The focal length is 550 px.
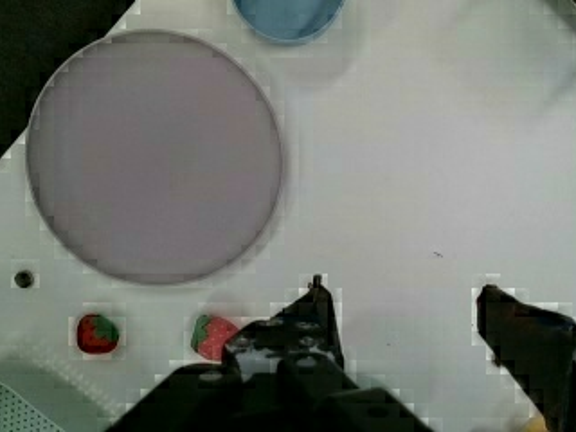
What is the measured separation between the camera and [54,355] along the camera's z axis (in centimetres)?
52.9

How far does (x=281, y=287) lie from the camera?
53.6 centimetres

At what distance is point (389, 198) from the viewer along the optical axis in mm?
536

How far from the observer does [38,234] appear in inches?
20.61

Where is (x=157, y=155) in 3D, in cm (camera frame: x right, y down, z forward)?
(-12.0, -5.6, 51.3)

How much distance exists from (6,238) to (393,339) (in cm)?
37.8

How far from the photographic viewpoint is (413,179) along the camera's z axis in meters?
0.536

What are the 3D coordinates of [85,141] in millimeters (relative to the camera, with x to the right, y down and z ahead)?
(-184, -68, 508)

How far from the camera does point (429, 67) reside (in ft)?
1.736

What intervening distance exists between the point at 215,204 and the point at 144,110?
106 mm

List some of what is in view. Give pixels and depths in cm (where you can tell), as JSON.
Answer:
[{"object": "blue cup", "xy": [287, 17]}, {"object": "plate", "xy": [153, 157], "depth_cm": 51.3}]

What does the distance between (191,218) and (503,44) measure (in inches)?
13.54

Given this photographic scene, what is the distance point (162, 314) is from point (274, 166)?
0.176 metres

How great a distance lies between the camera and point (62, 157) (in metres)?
0.508

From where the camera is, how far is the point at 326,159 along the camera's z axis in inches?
20.93
